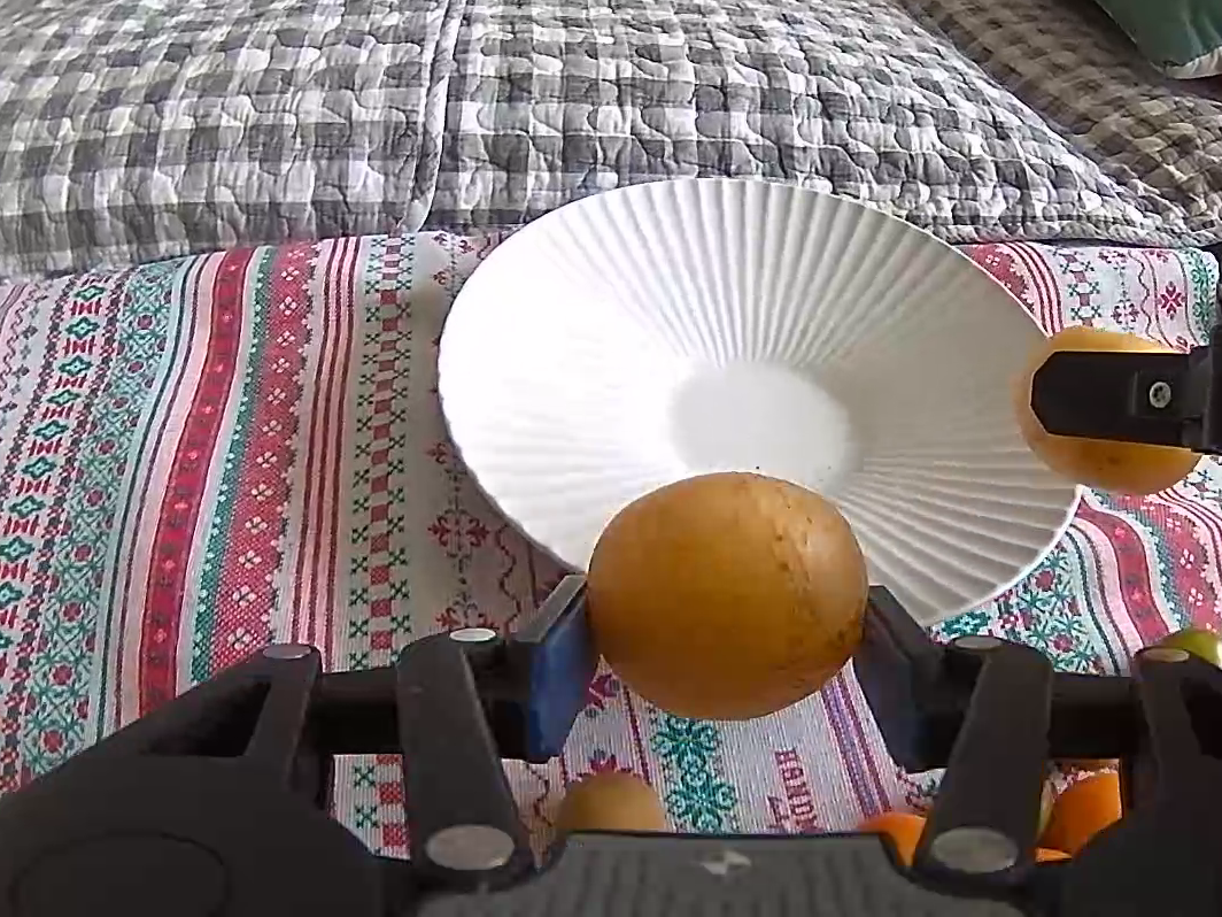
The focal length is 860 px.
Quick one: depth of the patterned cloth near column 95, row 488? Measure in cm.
23.1 centimetres

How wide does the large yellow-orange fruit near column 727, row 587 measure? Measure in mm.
44 millimetres

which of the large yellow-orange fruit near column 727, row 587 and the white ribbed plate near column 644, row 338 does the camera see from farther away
the white ribbed plate

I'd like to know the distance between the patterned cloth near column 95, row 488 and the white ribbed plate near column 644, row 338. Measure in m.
0.207 metres

